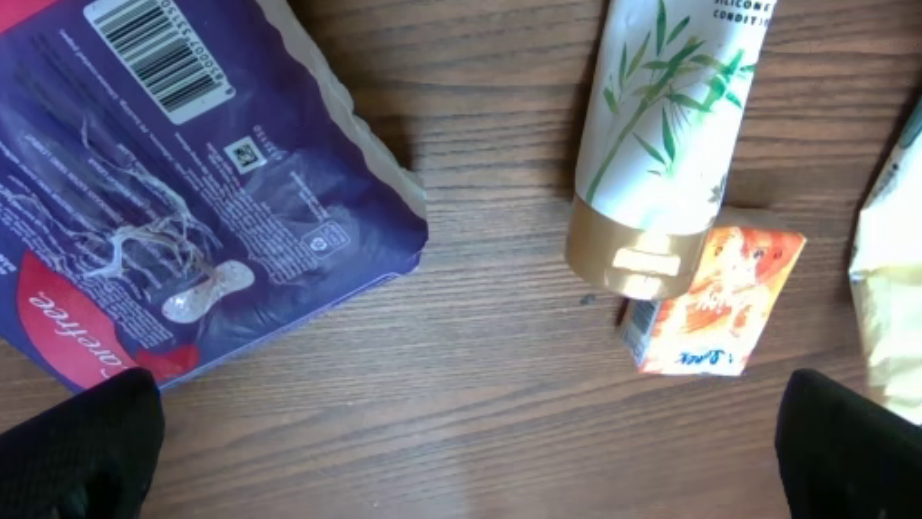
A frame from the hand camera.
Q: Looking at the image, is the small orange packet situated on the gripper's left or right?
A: Pretty sure it's right.
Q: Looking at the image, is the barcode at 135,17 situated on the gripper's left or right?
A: Pretty sure it's left.
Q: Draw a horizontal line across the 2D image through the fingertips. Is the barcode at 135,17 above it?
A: Yes.
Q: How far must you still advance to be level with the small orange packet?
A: It's 0.126 m.
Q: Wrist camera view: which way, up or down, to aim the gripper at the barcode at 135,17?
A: Needs to go up.
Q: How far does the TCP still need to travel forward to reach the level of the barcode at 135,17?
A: I'd say 0.065 m.
